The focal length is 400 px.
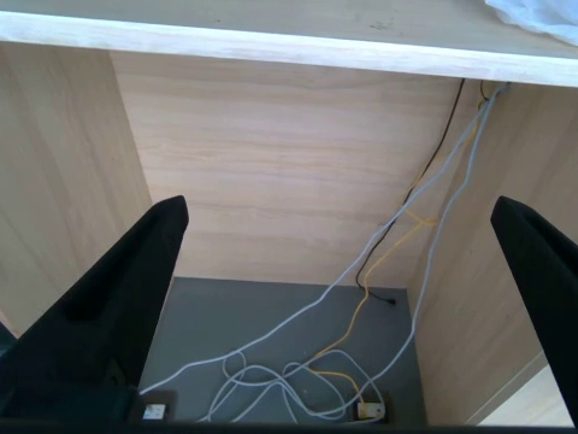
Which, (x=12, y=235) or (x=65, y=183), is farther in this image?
(x=65, y=183)

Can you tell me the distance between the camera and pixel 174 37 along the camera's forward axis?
9.54 inches

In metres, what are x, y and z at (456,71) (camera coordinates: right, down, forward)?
(0.101, -0.087, 0.237)

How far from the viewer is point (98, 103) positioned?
75.8 cm

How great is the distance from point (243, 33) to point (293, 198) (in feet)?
2.551

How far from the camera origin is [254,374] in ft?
3.527

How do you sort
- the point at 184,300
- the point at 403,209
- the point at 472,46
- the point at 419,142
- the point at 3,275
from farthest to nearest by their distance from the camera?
the point at 184,300
the point at 403,209
the point at 419,142
the point at 3,275
the point at 472,46

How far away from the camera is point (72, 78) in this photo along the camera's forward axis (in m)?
0.679

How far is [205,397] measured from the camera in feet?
3.416

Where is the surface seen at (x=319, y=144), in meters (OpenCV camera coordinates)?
(0.071, -0.160, 0.897)

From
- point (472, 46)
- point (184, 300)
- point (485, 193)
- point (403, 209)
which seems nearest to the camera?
point (472, 46)

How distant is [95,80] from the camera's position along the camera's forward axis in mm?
745

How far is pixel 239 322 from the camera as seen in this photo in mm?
1173

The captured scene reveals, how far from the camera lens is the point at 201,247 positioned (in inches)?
45.90

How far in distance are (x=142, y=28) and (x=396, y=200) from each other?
0.832m

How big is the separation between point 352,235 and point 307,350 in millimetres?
342

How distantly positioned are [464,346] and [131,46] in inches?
32.74

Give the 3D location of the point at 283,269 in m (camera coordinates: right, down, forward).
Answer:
(-0.012, 0.160, 1.212)

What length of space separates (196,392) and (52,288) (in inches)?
21.01

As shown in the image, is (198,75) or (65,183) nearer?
(65,183)

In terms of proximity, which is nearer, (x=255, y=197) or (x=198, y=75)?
(x=198, y=75)

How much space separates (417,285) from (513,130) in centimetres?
56.7

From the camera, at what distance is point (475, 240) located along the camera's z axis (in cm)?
81.1
